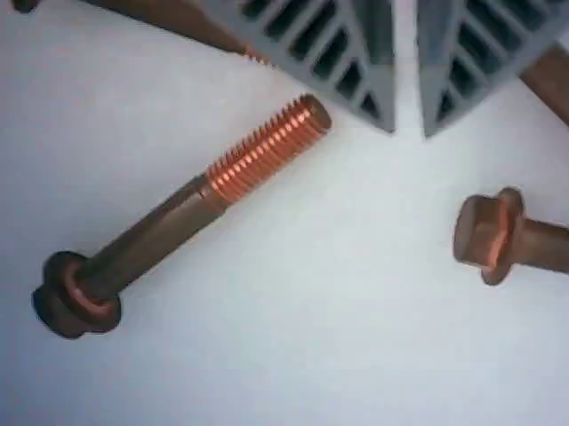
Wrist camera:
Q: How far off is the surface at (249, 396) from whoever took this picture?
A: 6.5 in
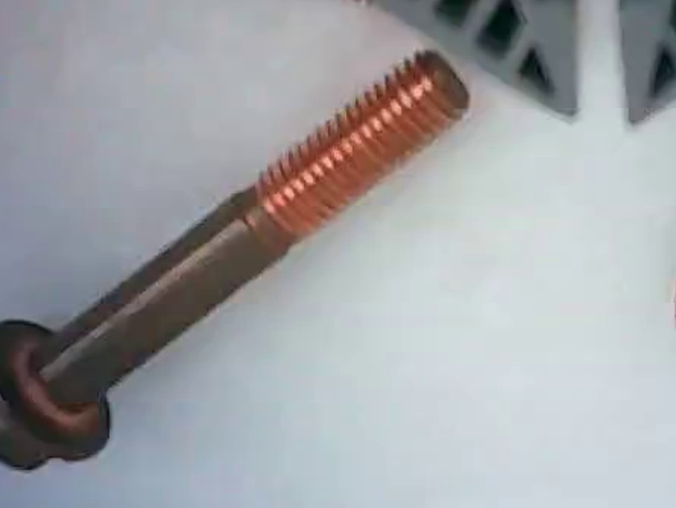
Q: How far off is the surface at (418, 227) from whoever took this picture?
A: 7.9 in
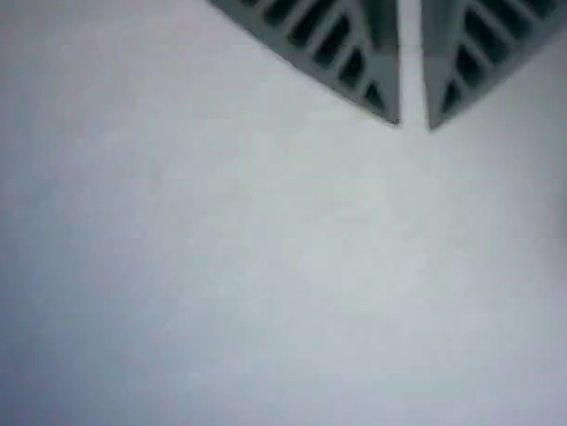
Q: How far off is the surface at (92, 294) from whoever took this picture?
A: 6.5 in
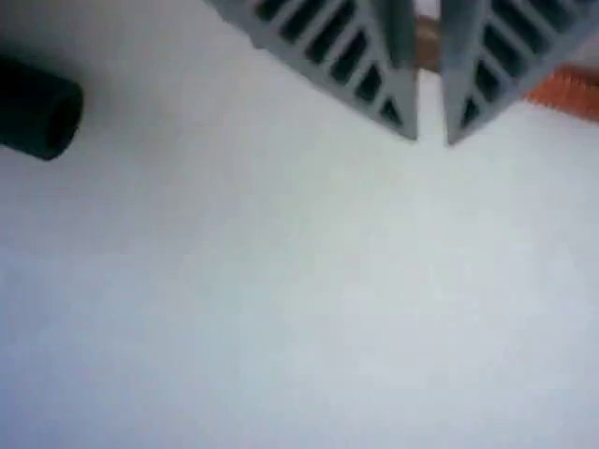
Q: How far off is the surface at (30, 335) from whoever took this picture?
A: 6.0 in
